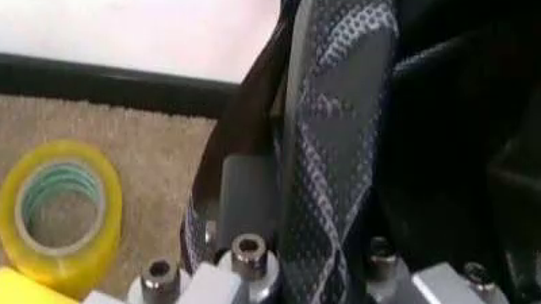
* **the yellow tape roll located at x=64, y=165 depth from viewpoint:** 0.48 metres
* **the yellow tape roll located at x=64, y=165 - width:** 0.13 metres
